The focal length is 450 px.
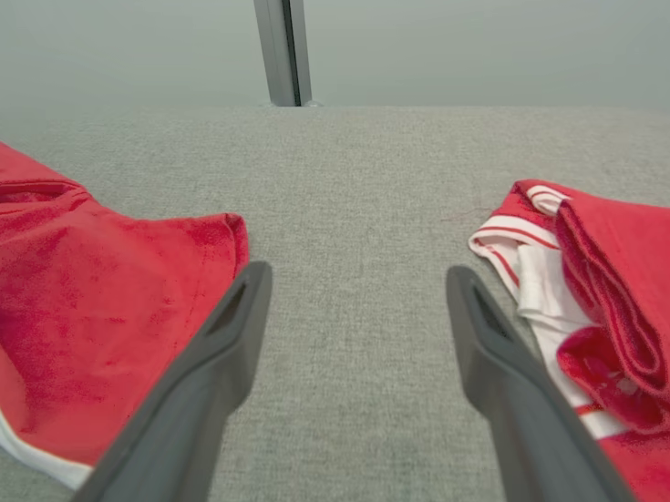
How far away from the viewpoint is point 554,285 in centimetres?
18.7

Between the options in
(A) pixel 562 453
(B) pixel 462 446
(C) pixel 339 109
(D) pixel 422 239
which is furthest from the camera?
(C) pixel 339 109

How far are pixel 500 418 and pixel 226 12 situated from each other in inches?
26.71

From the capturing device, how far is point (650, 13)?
55.4cm

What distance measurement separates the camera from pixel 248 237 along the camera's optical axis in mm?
240

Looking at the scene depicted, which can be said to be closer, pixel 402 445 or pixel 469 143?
pixel 402 445

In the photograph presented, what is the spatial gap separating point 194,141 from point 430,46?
42.2 centimetres

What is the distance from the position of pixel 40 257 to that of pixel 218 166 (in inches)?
5.06

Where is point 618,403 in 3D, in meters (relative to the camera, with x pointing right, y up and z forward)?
(0.095, -0.051, 0.144)

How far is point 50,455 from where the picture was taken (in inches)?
5.41

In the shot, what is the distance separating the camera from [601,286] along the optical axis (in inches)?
6.11

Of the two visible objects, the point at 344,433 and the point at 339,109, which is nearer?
the point at 344,433

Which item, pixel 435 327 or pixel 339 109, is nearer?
pixel 435 327

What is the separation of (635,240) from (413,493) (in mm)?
125

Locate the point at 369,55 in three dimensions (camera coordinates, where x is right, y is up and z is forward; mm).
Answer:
(49, 282, 639)

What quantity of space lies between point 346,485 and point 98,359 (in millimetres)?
105

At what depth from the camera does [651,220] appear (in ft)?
0.572

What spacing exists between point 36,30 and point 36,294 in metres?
0.648

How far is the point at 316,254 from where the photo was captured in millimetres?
227

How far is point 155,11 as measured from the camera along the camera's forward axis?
62.8 cm

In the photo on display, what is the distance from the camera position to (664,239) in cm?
16.7

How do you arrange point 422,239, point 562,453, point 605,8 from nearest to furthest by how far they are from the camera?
1. point 562,453
2. point 422,239
3. point 605,8

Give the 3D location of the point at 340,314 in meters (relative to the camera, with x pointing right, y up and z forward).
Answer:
(0.002, -0.027, 0.196)
